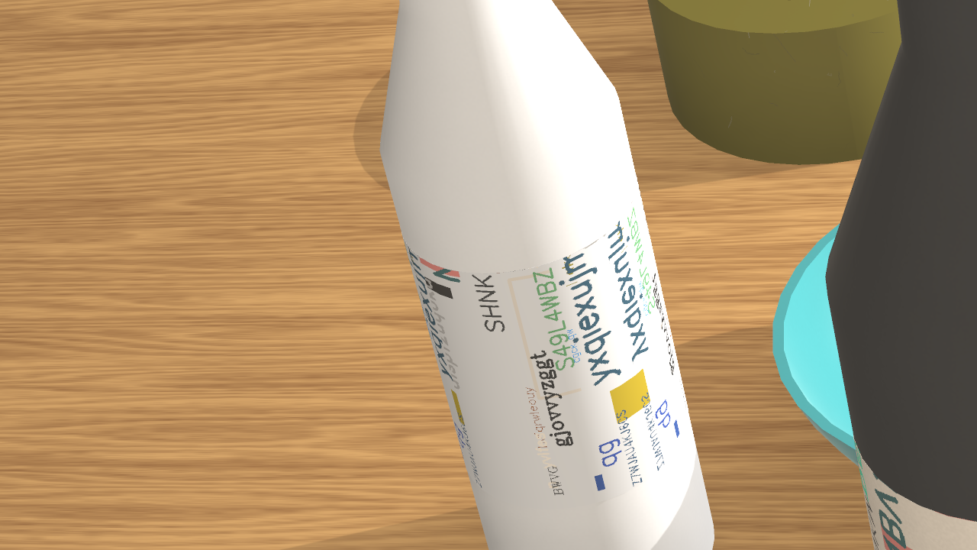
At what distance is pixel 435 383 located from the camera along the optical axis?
37.88 inches

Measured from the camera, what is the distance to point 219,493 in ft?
3.088

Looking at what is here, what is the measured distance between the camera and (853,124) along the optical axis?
39.45 inches

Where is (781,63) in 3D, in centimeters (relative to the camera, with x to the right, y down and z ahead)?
(8.8, -6.4, 99.3)

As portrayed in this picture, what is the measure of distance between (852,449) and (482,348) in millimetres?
99

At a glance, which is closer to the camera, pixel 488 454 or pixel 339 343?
pixel 488 454

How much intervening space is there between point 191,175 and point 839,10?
0.228 metres

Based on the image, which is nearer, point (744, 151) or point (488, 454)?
point (488, 454)

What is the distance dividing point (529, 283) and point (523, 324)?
1.2 cm

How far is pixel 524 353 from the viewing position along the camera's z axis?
0.811 m

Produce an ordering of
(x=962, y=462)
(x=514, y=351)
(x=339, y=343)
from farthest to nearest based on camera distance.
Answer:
1. (x=339, y=343)
2. (x=514, y=351)
3. (x=962, y=462)

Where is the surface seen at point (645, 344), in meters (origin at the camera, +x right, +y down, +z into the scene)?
(0.039, 0.017, 0.825)

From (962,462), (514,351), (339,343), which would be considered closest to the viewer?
(962,462)

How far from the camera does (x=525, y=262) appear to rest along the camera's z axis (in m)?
0.795

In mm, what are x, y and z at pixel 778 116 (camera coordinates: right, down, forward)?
(88, -48, 1005)

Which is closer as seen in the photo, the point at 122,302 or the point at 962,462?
the point at 962,462

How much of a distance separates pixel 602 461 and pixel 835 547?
7.6 centimetres

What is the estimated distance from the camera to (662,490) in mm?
846

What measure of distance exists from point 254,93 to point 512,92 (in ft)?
1.148

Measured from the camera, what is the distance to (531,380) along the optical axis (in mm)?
816

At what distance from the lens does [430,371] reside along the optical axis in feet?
3.173

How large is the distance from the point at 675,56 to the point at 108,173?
200mm

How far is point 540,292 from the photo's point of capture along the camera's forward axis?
0.800m
